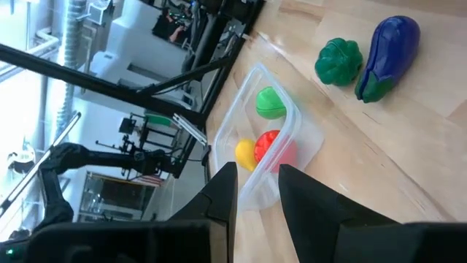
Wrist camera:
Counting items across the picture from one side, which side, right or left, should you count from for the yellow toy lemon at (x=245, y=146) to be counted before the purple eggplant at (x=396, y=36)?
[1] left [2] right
[1]
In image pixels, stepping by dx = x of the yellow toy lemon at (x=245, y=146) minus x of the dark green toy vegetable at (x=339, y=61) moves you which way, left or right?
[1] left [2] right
[1]
